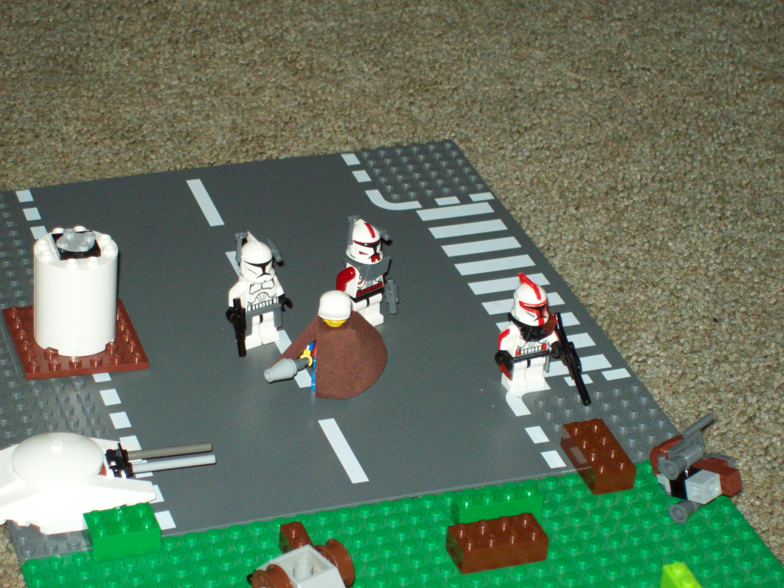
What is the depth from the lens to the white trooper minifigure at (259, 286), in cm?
95.5
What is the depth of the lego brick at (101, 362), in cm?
95.6
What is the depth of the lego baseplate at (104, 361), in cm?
95.6
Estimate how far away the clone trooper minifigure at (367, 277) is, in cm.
97.0
